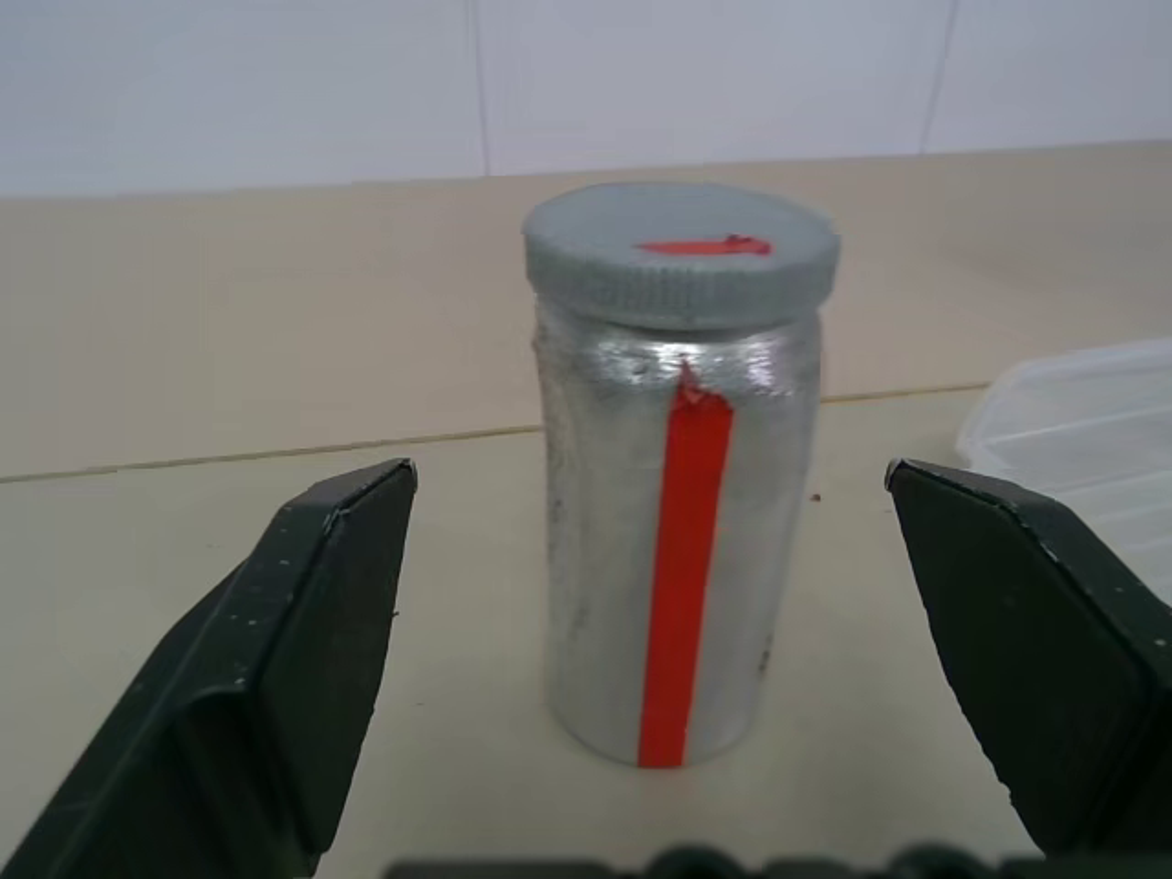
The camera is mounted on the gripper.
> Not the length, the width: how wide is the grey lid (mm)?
19
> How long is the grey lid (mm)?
49
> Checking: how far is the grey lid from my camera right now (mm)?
103
